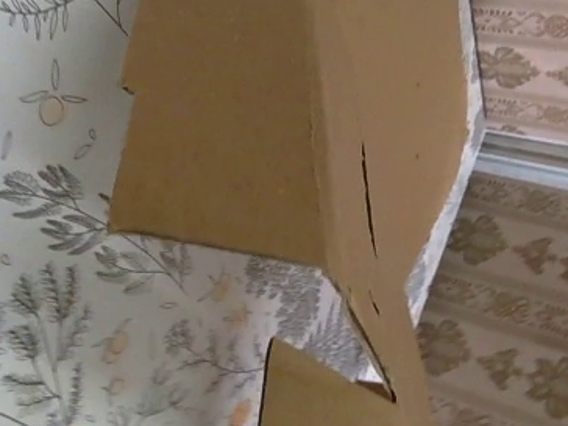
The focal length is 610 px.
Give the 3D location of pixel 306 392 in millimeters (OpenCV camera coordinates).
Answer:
(6, 46, 156)

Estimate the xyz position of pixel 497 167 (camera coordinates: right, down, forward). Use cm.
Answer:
(26.8, -5.7, 74.9)

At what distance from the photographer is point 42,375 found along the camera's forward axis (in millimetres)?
219

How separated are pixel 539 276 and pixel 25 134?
627mm

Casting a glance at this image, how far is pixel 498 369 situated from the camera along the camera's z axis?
2.146 ft

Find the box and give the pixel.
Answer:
(275, 105)

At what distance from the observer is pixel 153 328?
0.27 metres

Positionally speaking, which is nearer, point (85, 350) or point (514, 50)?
point (85, 350)

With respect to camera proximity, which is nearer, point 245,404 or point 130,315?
point 130,315

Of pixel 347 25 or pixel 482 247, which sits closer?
pixel 347 25

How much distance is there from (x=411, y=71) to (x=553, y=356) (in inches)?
15.26

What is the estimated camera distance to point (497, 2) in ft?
1.83

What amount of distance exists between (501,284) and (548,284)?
52 mm

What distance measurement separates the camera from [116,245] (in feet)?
0.77

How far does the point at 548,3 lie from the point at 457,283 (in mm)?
330

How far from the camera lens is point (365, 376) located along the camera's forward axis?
1.768 feet

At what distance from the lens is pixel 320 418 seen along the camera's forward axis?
159mm

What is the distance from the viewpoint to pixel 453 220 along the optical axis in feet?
2.25
